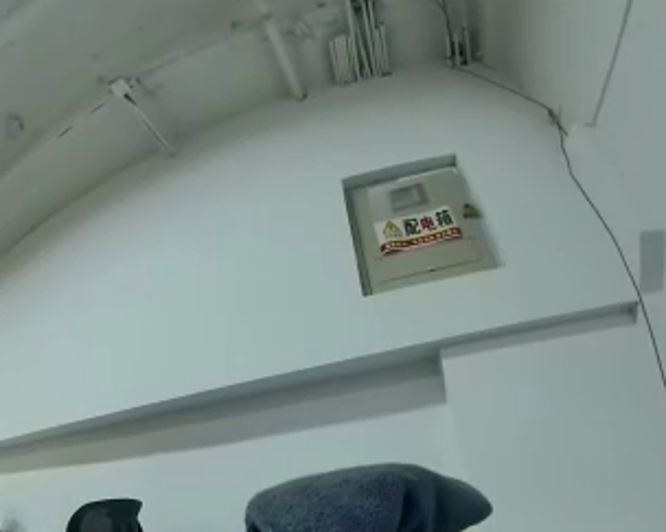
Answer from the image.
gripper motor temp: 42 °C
distance from camera to the point at 632,452?
Answer: Maybe 0.62 m.
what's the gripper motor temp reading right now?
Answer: The gripper motor is at 42 °C.
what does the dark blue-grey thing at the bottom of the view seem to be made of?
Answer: It looks like soft, fuzzy fabric.
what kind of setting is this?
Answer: indoors, white-walled room with exposed ceiling pipes
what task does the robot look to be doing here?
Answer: handling a dark cloth
Which of the dark blue knit cloth at pixel 353,519 or the point at 384,165 is the shorter distance from the camera?
Answer: That's the dark blue knit cloth at pixel 353,519.
